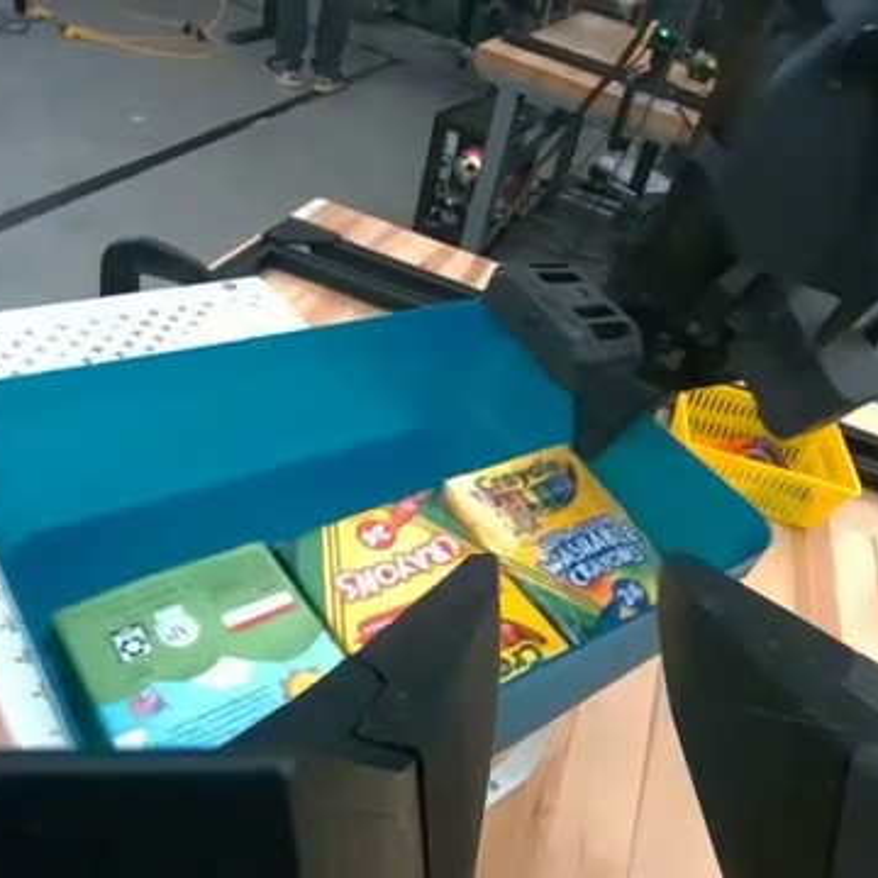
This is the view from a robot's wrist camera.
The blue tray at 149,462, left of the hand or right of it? Confirmed: left.
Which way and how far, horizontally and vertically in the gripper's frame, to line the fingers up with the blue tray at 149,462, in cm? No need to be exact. It's 16 centimeters left and 6 centimeters down.
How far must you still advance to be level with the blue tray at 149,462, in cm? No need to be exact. 19 centimeters forward.
